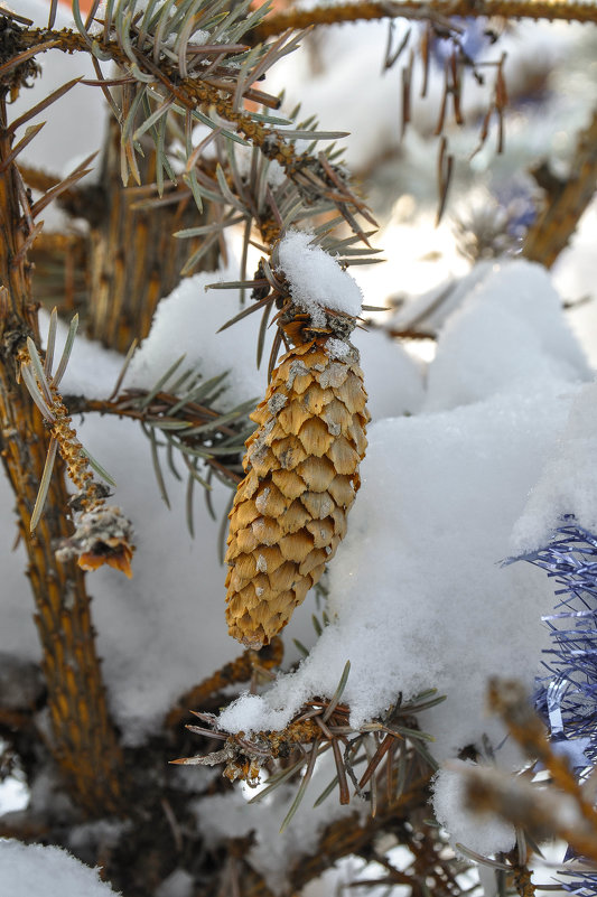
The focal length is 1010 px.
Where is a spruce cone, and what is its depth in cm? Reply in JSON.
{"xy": [294, 487], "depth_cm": 25.7}
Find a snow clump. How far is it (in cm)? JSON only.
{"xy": [316, 278], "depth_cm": 26.3}
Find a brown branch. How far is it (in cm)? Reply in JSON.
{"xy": [160, 414], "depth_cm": 32.3}
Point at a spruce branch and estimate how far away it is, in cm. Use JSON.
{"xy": [206, 101], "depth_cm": 26.0}
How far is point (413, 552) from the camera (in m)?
0.30
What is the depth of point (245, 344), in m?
0.36
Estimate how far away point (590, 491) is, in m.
0.25
